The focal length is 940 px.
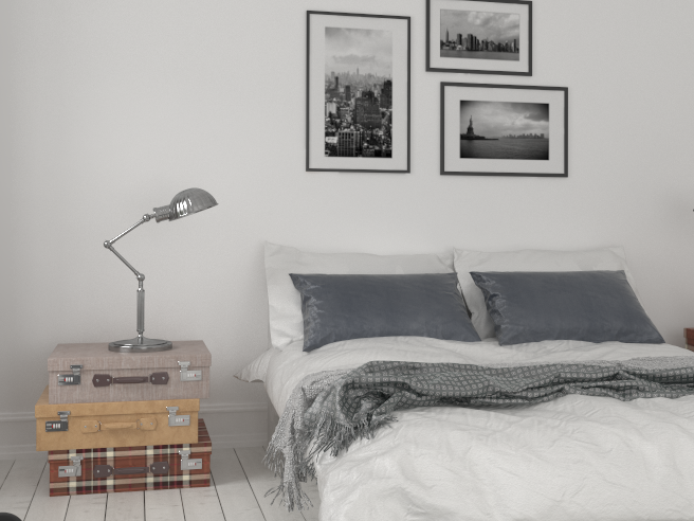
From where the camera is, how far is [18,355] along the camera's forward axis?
175 inches

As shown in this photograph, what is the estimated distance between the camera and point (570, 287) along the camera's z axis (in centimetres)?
445

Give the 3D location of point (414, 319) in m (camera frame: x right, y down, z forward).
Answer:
(0.30, 0.26, 4.17)

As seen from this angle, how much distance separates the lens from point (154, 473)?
3.91 meters

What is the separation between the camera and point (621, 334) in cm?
437

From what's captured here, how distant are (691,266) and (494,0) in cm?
184

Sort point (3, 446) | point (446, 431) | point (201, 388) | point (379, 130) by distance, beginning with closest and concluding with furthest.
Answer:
point (446, 431) → point (201, 388) → point (3, 446) → point (379, 130)

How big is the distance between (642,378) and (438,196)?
6.34 ft

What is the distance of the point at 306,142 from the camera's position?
4.71 metres

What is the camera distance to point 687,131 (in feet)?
17.0

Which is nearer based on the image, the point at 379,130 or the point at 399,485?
the point at 399,485

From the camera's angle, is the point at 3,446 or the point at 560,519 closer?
the point at 560,519

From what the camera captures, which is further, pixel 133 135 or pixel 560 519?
pixel 133 135

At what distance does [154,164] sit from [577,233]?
2.26 meters

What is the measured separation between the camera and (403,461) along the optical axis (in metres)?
2.50

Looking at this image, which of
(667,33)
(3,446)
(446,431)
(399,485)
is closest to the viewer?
(399,485)

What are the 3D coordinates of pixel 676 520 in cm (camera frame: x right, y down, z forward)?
(90, 71, 258)

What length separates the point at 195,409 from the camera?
3.93m

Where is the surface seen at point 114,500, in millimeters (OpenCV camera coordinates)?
(-916, 944, 3771)

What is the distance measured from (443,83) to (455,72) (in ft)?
0.28

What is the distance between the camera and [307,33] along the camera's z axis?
4687mm

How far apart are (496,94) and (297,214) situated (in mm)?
1240

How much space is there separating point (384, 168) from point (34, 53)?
5.85ft
